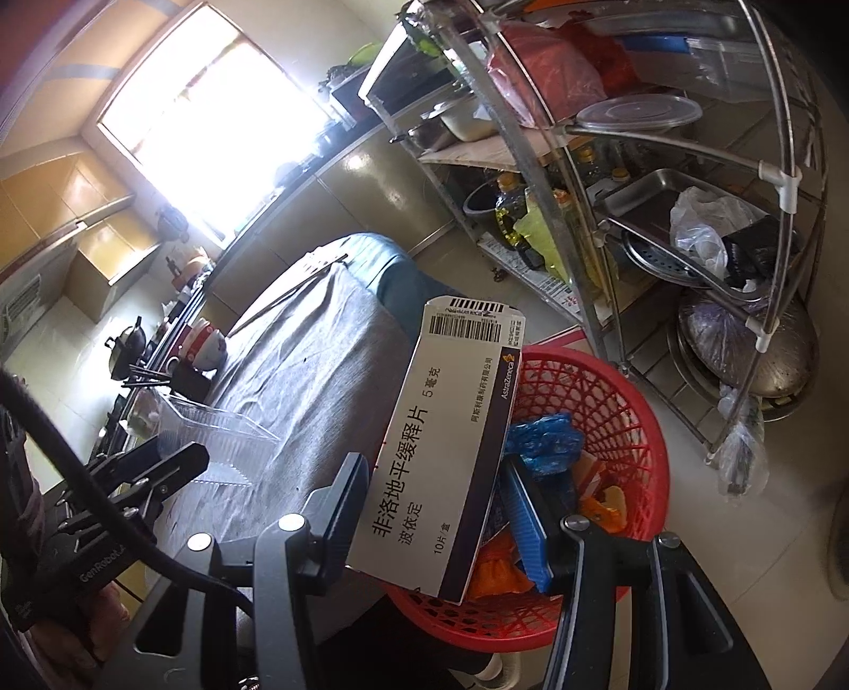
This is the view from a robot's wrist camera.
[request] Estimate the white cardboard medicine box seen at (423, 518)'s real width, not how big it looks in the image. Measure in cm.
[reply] ~4 centimeters
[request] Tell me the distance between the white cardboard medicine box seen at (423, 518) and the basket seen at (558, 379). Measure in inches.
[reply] ~8 inches
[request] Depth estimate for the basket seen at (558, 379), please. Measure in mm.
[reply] ~268 millimeters
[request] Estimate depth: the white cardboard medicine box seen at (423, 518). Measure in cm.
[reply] ~11 centimeters
